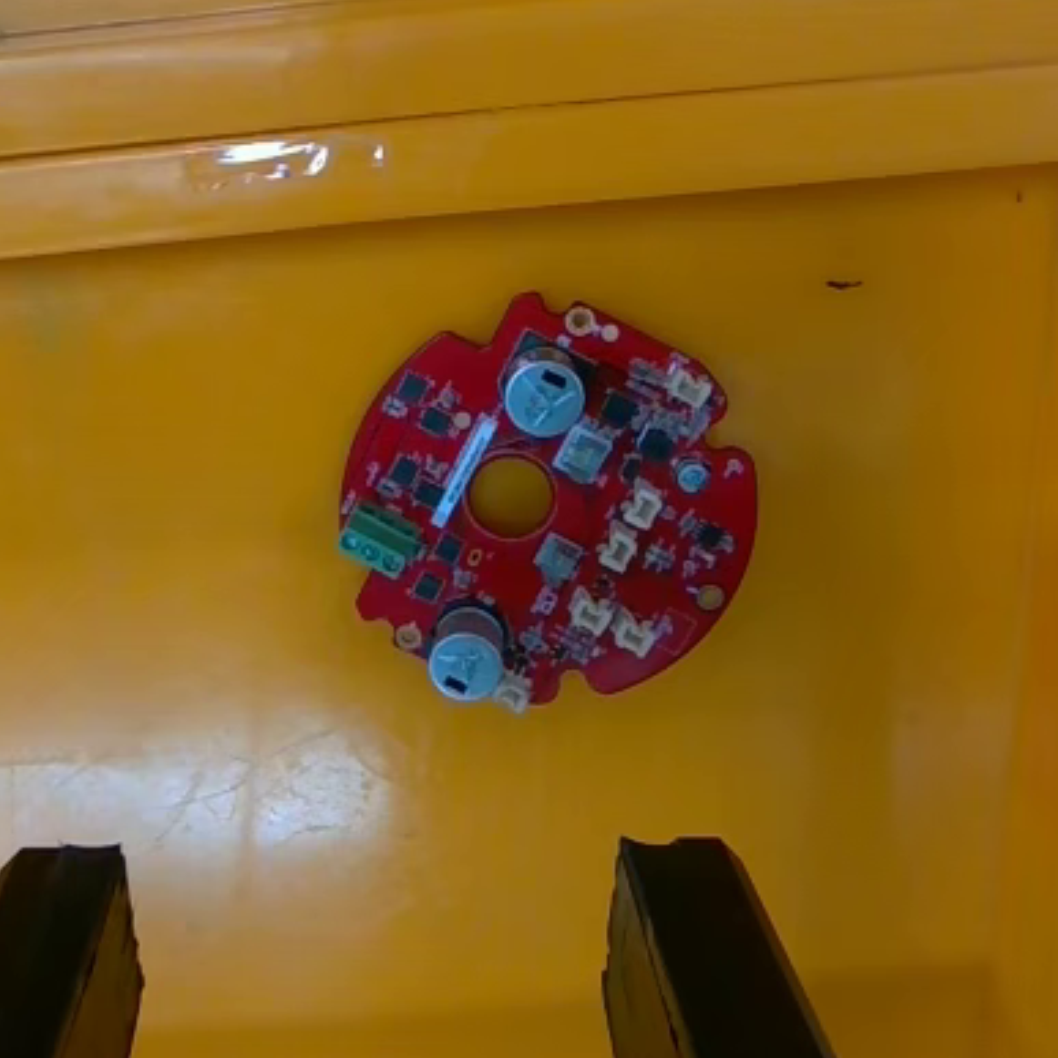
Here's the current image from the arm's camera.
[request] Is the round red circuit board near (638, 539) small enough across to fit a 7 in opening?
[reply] yes
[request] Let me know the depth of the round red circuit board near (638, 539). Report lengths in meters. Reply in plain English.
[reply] From where the picture was taken, the round red circuit board near (638, 539) is about 0.237 m away.
